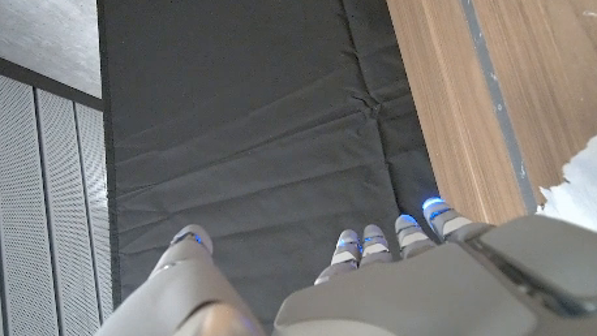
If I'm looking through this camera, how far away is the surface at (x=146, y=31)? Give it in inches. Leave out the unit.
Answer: 35.8
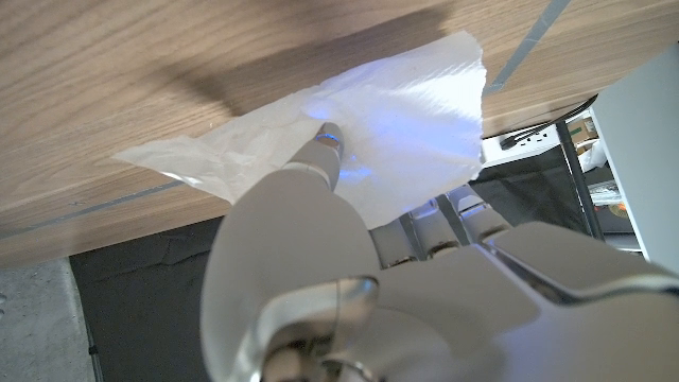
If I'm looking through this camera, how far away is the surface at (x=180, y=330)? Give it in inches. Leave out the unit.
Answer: 30.0
